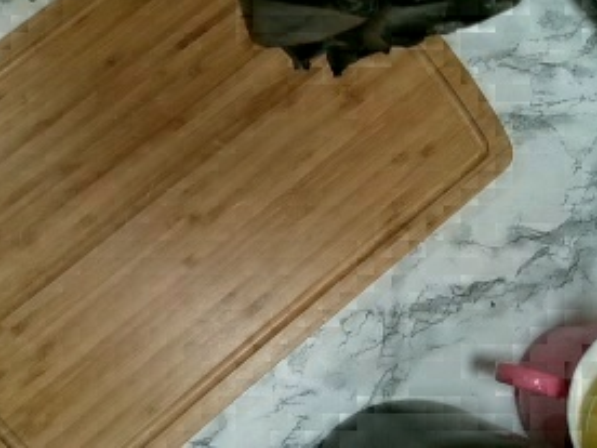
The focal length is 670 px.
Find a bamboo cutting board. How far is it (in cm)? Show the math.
Pixel: (167, 211)
Edges: (36, 16), (288, 352)
Apparent span = sqrt((288 - 36)^2 + (352 - 16)^2) = 420 px
Physical span ≈ 29.5 cm
Distance = focal length * physical span / apparent span = 670 * 29.5 / 420 = 47.1 cm
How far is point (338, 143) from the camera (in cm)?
46.5
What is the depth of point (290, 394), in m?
0.451
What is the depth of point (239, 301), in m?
0.448
